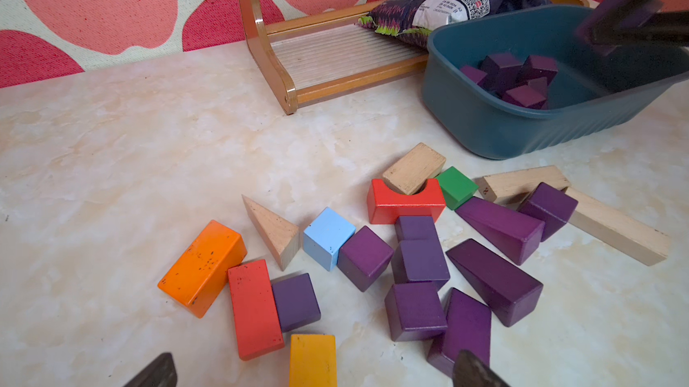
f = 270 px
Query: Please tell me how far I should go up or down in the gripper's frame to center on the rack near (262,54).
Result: up 3.7 in
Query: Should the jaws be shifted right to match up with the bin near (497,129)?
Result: yes
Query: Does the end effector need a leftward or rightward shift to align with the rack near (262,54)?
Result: left
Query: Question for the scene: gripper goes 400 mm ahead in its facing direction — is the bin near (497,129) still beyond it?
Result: no
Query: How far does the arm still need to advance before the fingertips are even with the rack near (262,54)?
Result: 12.9 in
